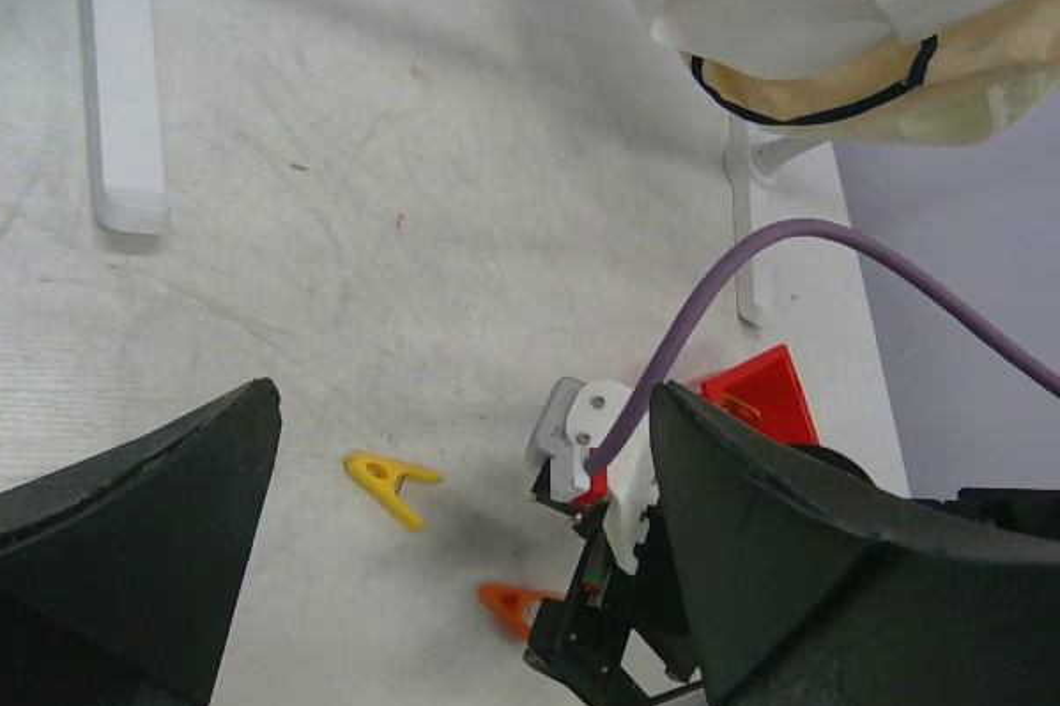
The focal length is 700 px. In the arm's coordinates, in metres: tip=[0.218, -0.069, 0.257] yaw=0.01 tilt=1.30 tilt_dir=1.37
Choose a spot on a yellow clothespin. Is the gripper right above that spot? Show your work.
Yellow clothespin: at (381, 475)
Where the gripper would land: (182, 484)
Error right in the image ~ 0.105 m
Error up in the image ~ 0.013 m
Image right, in the arm's axes = (cos(yaw), sin(yaw)) = (cos(0.01), sin(0.01)) = (1.000, 0.010)
Image up, in the arm's axes = (-sin(yaw), cos(yaw)) = (-0.010, 1.000)
Move = error right * image right + error up * image up = 0.105 * (1.000, 0.010) + 0.013 * (-0.010, 1.000) = (0.105, 0.014) m
Target = tip + move = (0.218, -0.069) + (0.105, 0.014) = (0.323, -0.055) m
Length of the move = sqrt(0.105**2 + 0.014**2) = 0.106 m
Lined up (within 0.02 m)? 0.106 >= 0.02, so no
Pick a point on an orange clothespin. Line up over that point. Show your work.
Orange clothespin: at (512, 602)
Where the gripper would land: (182, 484)
Error right in the image ~ 0.198 m
Error up in the image ~ -0.057 m
Image right, in the arm's axes = (cos(yaw), sin(yaw)) = (cos(0.01), sin(0.01)) = (1.000, 0.010)
Image up, in the arm's axes = (-sin(yaw), cos(yaw)) = (-0.010, 1.000)
Move = error right * image right + error up * image up = 0.198 * (1.000, 0.010) + (-0.057) * (-0.010, 1.000) = (0.199, -0.055) m
Target = tip + move = (0.218, -0.069) + (0.199, -0.055) = (0.417, -0.124) m
Length of the move = sqrt(0.199**2 + (-0.055)**2) = 0.206 m
Lined up before the move (within 0.02 m)? 0.206 >= 0.02, so no
